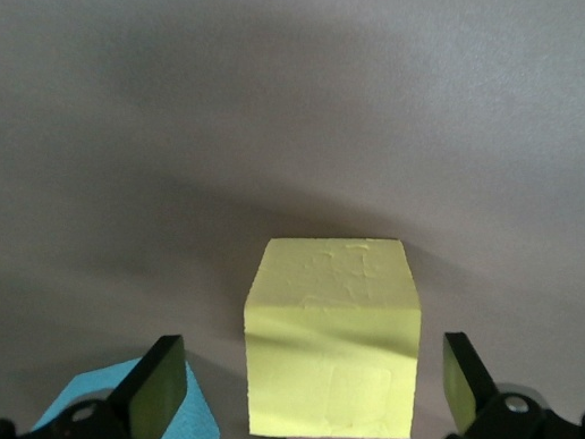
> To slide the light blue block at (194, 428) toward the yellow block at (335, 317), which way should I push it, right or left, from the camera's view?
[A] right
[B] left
[A]
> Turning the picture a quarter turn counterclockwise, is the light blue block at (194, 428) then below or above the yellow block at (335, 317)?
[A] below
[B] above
[A]
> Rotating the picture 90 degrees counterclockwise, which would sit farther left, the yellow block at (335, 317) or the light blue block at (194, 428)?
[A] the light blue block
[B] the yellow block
[B]
